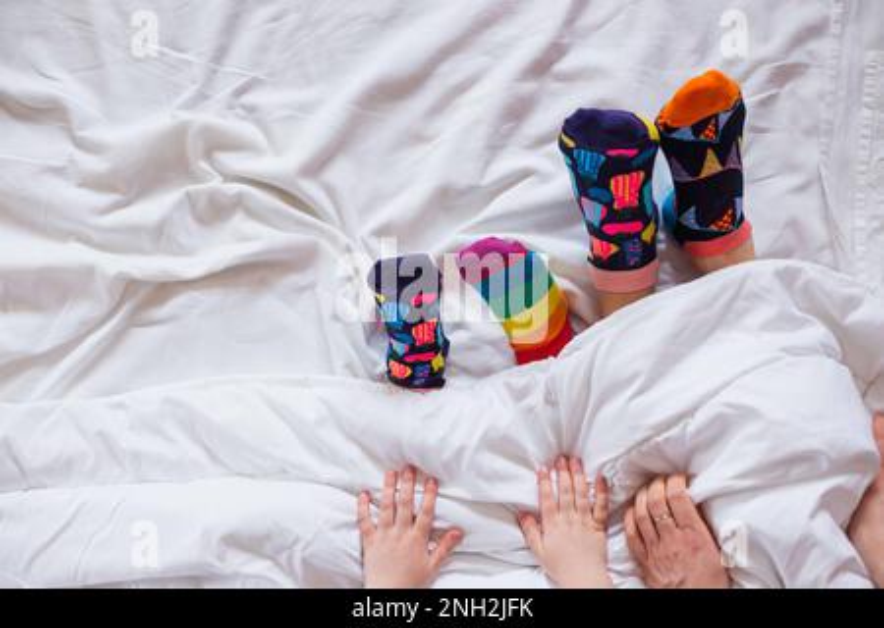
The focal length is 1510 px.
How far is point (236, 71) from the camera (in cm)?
150.8
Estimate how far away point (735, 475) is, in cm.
132.2
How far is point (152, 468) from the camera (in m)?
1.415
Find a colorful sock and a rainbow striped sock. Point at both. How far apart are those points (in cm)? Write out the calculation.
Colorful sock: at (615, 195), depth: about 139.1 cm
Rainbow striped sock: at (519, 297), depth: about 143.0 cm
Difference in the image plane: about 12.7 cm
Depth difference = 143.0 - 139.1 = 3.9 cm
Straight-line distance = sqrt(difference in the image plane^2 + depth difference^2) = sqrt(12.7^2 + 3.9^2) = 13.3 cm
